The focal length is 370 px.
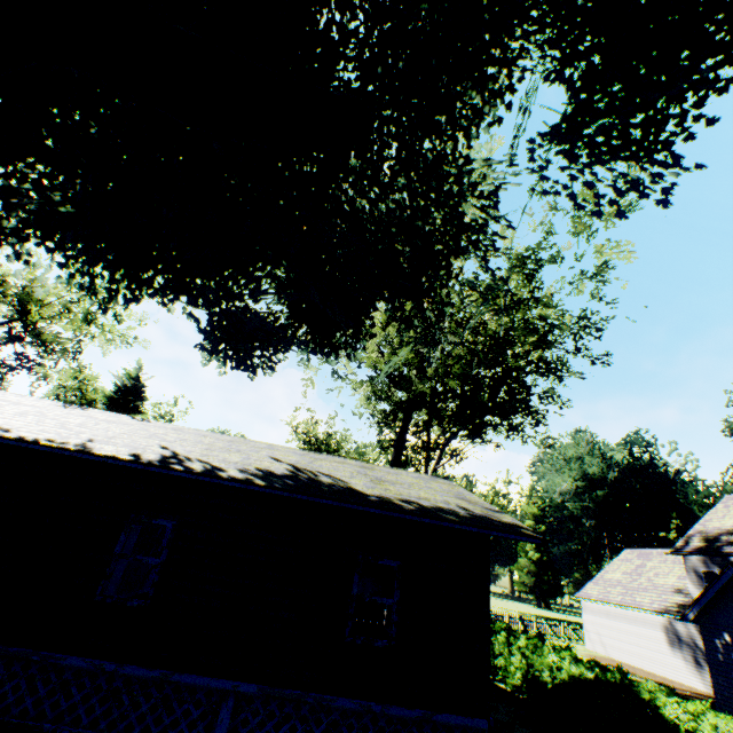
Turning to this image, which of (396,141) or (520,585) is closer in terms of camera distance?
(396,141)

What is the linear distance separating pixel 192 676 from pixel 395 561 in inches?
172

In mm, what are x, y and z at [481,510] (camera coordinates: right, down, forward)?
(2920, 3646, 9297)

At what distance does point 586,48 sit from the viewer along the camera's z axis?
264 inches

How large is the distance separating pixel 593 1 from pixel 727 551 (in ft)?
87.4

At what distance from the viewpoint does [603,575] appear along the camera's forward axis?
31078 mm

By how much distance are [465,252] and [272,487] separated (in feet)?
33.7

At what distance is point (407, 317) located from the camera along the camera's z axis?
46.2ft

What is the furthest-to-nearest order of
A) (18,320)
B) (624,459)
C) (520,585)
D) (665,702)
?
(520,585) > (624,459) > (18,320) > (665,702)

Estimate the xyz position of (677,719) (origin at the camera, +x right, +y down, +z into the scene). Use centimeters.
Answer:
(682, 775, 804)

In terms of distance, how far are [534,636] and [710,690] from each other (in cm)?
1554

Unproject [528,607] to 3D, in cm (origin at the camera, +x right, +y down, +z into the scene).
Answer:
(3145, 4679, 7112)

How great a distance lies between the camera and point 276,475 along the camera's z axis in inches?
330

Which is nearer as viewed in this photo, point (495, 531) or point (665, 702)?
point (495, 531)

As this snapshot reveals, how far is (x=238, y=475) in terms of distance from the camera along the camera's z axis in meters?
7.62

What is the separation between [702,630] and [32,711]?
78.3 feet

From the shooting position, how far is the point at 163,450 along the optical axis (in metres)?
8.62

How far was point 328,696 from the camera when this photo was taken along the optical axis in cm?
701

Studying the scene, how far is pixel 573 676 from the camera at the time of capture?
469 inches

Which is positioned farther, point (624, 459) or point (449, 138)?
point (624, 459)

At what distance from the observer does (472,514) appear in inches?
335

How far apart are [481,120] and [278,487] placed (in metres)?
12.0

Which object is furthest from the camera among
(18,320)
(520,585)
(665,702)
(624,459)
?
(520,585)
